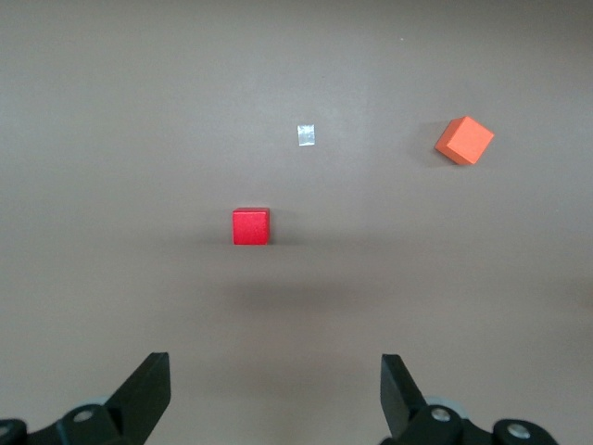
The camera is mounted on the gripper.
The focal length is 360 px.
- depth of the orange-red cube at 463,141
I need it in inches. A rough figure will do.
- Roughly 20 inches
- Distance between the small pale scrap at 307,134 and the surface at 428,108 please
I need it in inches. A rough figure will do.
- Roughly 7 inches
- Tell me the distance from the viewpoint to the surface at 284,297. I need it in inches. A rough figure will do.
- Roughly 23 inches
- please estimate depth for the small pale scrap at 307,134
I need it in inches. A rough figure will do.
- Roughly 21 inches
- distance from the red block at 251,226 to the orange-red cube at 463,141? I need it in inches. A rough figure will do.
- Roughly 13 inches
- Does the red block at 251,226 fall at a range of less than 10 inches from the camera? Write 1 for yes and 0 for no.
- 0
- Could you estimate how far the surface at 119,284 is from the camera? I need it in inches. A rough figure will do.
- Roughly 23 inches
